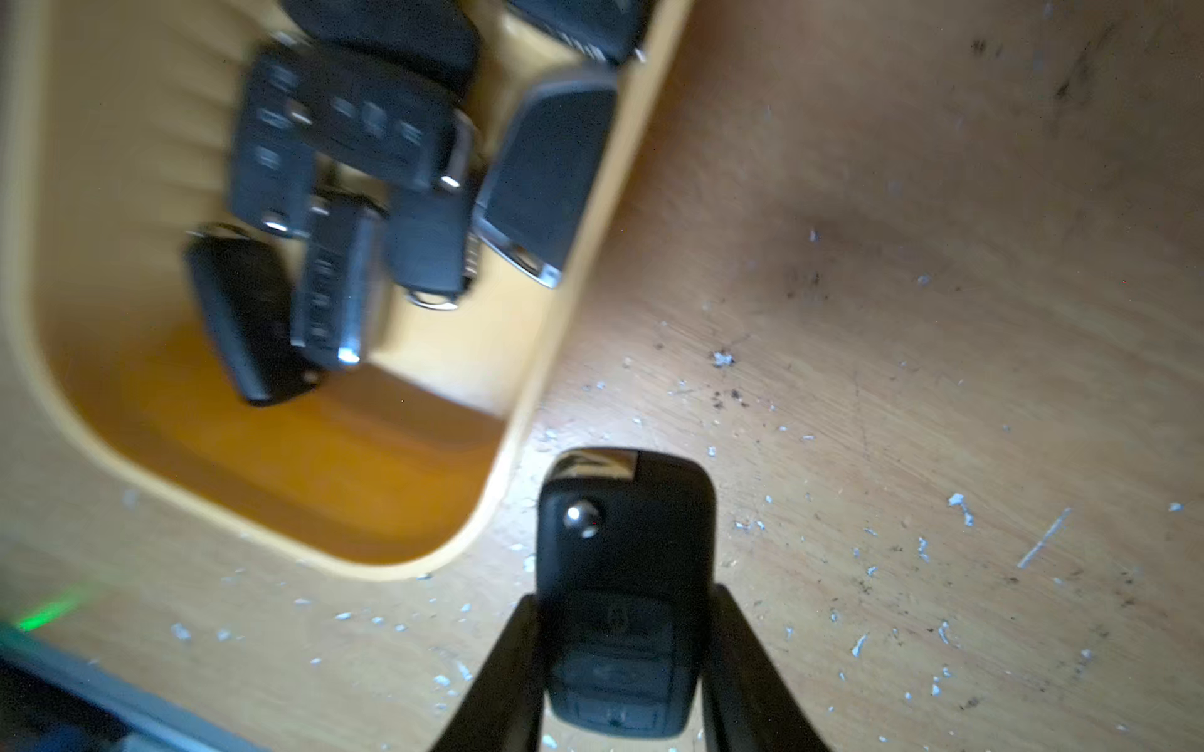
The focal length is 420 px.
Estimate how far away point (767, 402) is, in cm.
18.2
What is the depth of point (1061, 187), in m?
0.156
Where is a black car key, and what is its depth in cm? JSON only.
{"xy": [624, 544], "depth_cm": 7.4}
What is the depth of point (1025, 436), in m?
0.176
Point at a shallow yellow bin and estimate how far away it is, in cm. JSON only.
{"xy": [361, 476], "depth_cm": 16.8}
